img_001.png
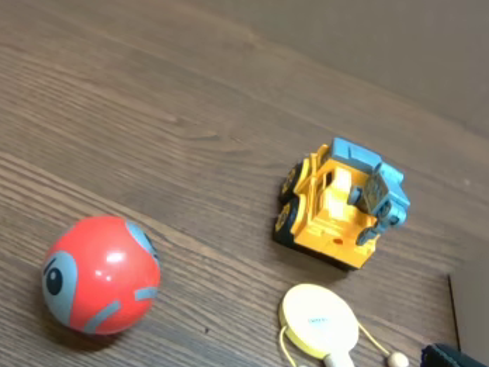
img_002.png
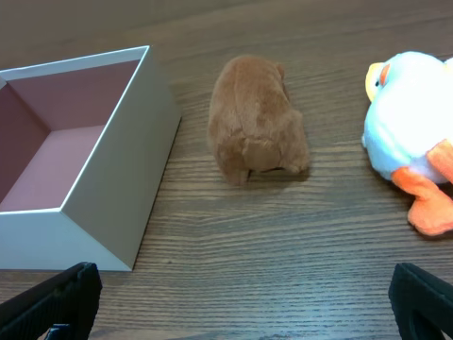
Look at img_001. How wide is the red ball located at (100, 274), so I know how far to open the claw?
It's about 0.056 m across.
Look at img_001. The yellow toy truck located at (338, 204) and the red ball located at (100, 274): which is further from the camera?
the yellow toy truck
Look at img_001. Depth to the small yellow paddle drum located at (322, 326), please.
Around 0.279 m.
